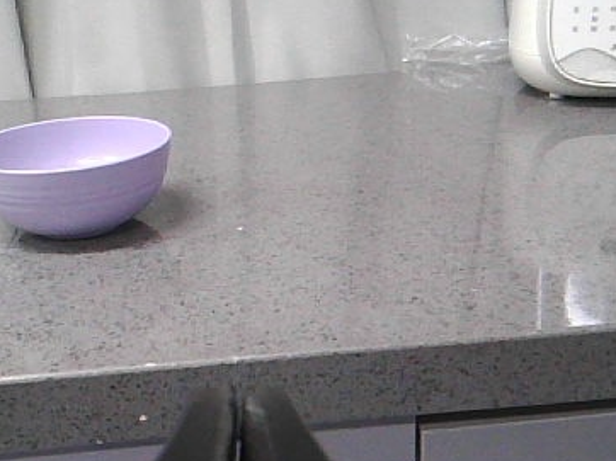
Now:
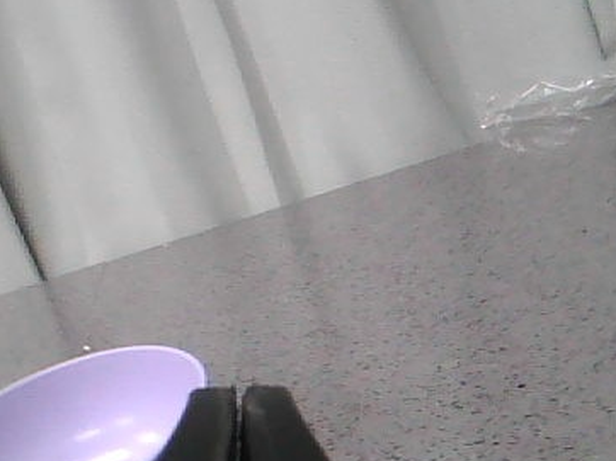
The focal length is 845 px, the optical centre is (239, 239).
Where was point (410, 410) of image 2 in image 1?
[289, 191]
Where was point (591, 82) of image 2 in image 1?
[490, 42]
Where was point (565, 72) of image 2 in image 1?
[474, 30]
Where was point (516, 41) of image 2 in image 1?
[444, 0]
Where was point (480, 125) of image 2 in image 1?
[403, 58]
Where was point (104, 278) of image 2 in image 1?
[85, 104]
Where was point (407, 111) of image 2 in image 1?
[349, 33]
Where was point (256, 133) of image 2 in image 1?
[229, 22]
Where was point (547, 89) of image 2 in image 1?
[458, 41]
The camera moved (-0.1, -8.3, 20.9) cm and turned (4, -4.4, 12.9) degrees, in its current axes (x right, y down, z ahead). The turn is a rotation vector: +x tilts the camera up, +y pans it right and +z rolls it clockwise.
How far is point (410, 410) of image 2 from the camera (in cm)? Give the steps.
Match in image 1: (289, 191)
Lens distortion: small
With the camera's turn undone = (289, 191) rotated by (-4, 4.4, -12.9) degrees = (348, 232)
Disparity in y = 232 − 410 = -178 px
Pixels from centre = 232 − 239 = -7 px
Depth = (focal length × move down − pixels from centre × move ahead) / disparity = (845 × (-8.3) − (-7) × 20.9) / (-178) = (-7013.5 − (-146.3)) / (-178) = -6867.2 / (-178) = 38.6 cm
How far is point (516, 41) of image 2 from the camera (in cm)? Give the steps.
Match in image 1: (444, 0)
Lens distortion: small
With the camera's turn undone = (444, 0) rotated by (-4, 4.4, -12.9) degrees = (456, 12)
Disparity in x = 456 − 516 = -60 px
Pixels from centre = 456 − 239 = 217 px
Depth = (focal length × move right − pixels from centre × move ahead) / disparity = (845 × (-0.1) − 217 × 20.9) / (-60) = (-84.5 − 4535.3) / (-60) = -4619.8 / (-60) = 77.0 cm
